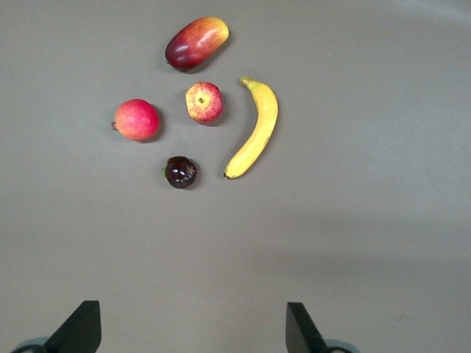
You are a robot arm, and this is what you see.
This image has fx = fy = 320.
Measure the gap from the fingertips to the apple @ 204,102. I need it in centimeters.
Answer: 44.9 cm
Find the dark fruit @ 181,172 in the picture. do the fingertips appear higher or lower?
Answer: lower
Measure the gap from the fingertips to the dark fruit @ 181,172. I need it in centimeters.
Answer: 43.0 cm
